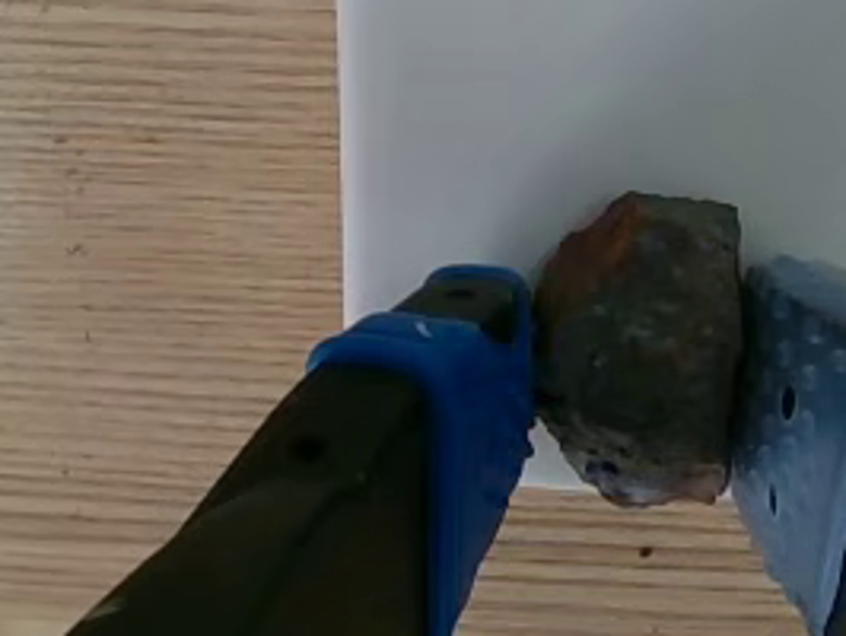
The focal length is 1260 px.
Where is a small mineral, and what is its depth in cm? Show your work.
Position in the image: (640, 290)
Endpoints: (539, 348), (739, 348)
Size in the image = 739 - 539 = 200 px
Physical size ≈ 2.0 cm
Depth = focal length × physical size / size in the image = 1260 × 2.0 / 200 = 12.6 cm
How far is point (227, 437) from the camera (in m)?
0.139
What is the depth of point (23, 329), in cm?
13.3
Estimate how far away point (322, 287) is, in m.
0.130
